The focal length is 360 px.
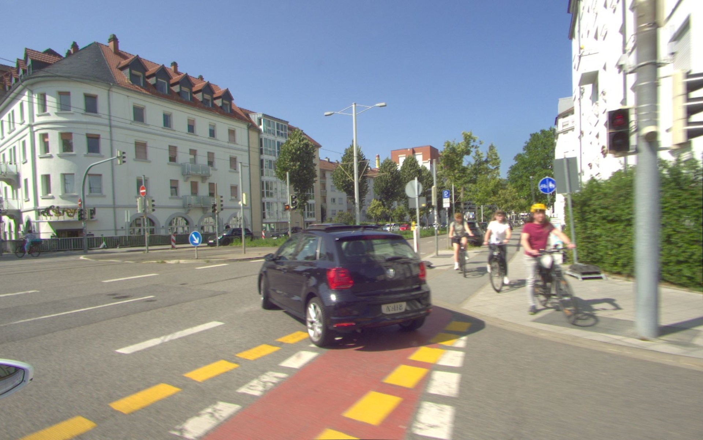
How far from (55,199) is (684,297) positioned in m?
40.5

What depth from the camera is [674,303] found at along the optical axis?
620 centimetres

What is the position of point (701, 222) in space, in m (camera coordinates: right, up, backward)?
(6.85, 0.08, -7.04)

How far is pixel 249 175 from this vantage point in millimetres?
46807

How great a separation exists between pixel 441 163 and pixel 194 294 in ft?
51.1

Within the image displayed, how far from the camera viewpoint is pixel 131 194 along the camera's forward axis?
34.2 metres

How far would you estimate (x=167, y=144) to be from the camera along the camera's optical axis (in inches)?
1466

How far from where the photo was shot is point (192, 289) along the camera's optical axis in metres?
8.50

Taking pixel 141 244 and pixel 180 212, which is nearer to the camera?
pixel 141 244

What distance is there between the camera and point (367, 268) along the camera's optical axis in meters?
4.25

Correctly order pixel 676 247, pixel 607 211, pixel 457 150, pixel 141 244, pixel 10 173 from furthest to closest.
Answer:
pixel 10 173 → pixel 141 244 → pixel 457 150 → pixel 607 211 → pixel 676 247

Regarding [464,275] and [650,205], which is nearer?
[650,205]

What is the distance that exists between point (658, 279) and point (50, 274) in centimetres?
1425

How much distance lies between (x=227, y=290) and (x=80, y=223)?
102ft

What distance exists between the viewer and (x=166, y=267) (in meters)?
12.6

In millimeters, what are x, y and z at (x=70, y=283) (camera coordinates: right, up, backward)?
(-7286, -1409, -9308)

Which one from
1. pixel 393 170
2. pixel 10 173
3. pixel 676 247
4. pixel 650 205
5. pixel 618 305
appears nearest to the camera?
pixel 650 205

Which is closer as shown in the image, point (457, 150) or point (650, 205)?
point (650, 205)

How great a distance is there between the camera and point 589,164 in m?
24.2

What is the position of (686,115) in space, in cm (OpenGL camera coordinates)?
(389, 124, -418)

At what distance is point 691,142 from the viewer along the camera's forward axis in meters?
4.24

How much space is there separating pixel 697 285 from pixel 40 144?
1688 inches

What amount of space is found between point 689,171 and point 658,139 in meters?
4.61
